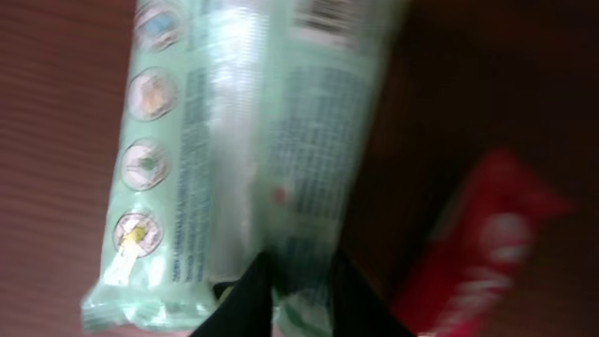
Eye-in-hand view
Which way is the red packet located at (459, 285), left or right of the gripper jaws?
Confirmed: right.
